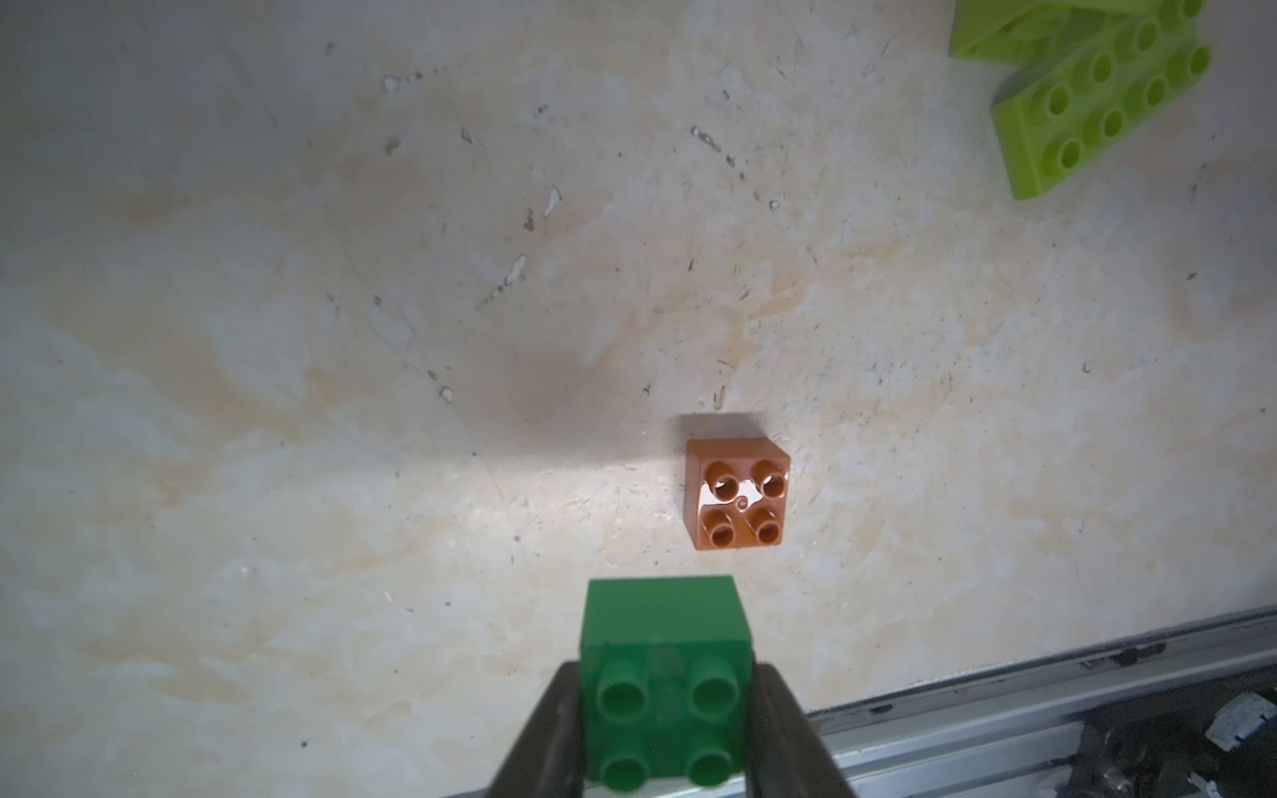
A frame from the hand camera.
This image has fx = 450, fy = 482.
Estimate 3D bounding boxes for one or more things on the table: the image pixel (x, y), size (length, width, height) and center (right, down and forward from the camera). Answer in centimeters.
brown toy brick: [737, 489], [3.2, 3.2, 2.2], [3.1, 2.9, 15.1] cm

